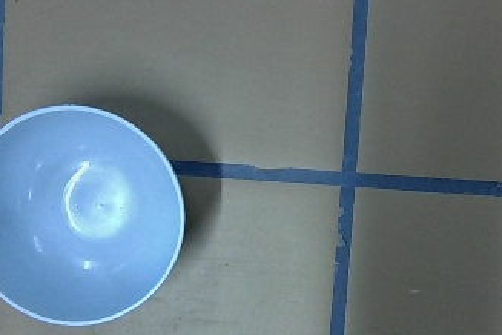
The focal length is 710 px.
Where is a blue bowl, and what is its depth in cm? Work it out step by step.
Pixel: (72, 202)
Endpoints: (72, 106), (72, 325)
Span in the image = 325 − 106 = 219 px
Actual span ≈ 13.7 cm
Depth = focal length × actual span / span in the image = 710 × 13.7 / 219 = 44.4 cm
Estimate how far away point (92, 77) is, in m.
0.487
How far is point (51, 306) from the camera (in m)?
0.454
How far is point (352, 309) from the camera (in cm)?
49.6
